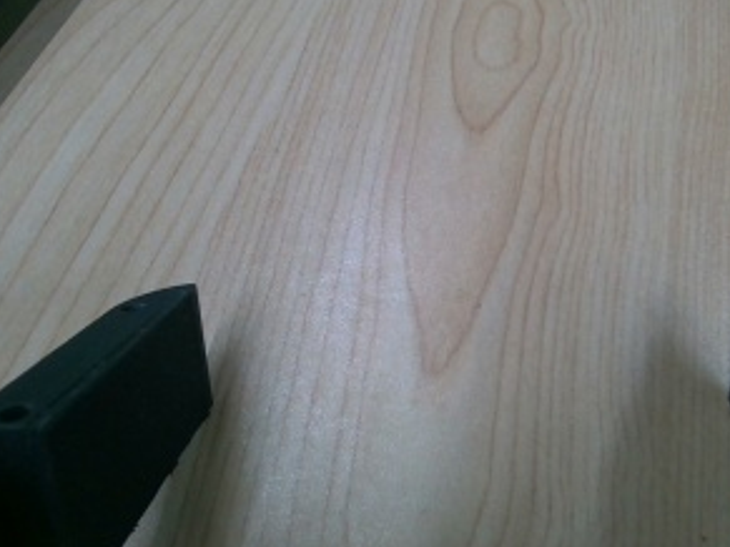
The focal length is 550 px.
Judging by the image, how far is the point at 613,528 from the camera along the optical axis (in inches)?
4.26

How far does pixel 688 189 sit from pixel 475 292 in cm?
6.8

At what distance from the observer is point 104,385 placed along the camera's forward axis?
6.9cm

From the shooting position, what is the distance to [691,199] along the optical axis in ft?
0.462

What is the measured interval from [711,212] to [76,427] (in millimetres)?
150

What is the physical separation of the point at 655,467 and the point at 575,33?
5.28 inches

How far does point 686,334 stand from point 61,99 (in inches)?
7.41

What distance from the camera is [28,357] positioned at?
118mm

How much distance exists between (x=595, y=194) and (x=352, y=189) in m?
0.067

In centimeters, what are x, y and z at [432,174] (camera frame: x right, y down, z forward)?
(1.9, -2.8, 15.1)

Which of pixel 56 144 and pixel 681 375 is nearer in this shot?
pixel 681 375

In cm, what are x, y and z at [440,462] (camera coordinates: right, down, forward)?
(1.6, 4.1, 11.7)

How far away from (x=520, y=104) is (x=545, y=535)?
117 mm

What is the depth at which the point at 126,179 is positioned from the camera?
15.7 cm

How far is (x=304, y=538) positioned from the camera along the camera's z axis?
0.113 m

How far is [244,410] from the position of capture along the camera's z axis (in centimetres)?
11.3

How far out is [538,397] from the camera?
4.78 inches

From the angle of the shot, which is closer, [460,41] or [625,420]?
[625,420]

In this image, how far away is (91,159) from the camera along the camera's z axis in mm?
161

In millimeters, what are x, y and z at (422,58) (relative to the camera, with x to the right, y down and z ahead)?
(18, -68, 170)
